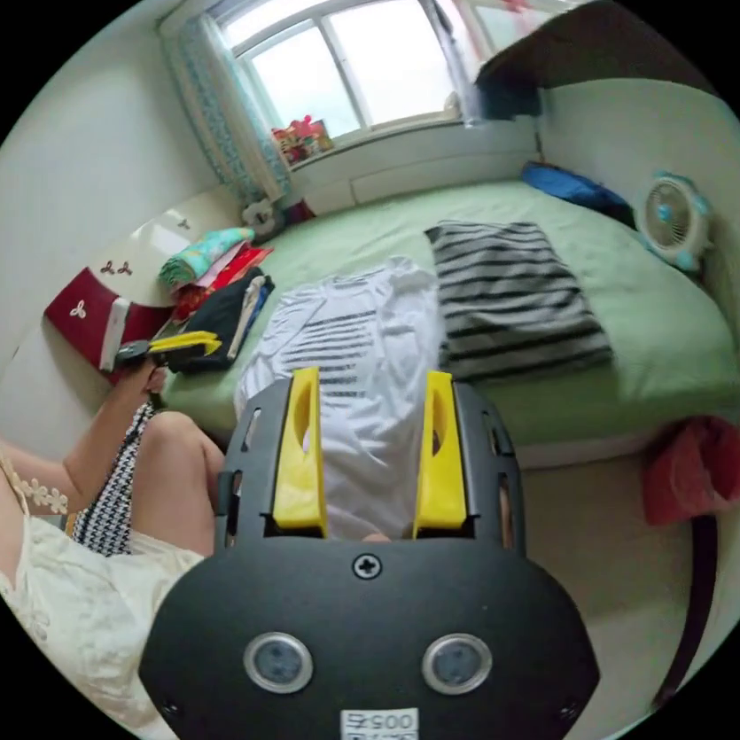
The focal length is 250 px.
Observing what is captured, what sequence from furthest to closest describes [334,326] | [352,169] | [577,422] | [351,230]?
[352,169], [351,230], [334,326], [577,422]

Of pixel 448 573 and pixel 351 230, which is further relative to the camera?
pixel 351 230

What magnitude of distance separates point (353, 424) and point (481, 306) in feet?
0.93

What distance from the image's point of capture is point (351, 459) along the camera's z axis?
0.33 metres

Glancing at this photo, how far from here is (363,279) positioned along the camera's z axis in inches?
26.88

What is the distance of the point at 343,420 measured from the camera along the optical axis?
14.03 inches

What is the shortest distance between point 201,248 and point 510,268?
4.729 feet

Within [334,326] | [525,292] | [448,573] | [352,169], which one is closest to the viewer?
[448,573]

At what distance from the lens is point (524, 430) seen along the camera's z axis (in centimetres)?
33.7

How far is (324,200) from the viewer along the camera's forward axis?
1668mm

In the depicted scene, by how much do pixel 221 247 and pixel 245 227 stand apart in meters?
0.67

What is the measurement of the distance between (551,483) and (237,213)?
2.52m

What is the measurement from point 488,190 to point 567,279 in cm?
110.2

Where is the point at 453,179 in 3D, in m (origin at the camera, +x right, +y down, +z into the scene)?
(0.570, -1.318, 1.373)

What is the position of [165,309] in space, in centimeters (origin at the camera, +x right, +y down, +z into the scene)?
(-118.3, -35.7, 112.5)

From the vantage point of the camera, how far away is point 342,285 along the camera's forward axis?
0.71 metres

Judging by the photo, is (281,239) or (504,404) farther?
(281,239)

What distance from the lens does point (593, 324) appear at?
299mm

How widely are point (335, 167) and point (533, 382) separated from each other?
1.95 meters

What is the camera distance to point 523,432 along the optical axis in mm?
339

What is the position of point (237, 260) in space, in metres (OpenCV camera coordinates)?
(-0.780, -0.649, 1.262)

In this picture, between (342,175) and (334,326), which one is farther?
(342,175)

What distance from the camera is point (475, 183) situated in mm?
1241
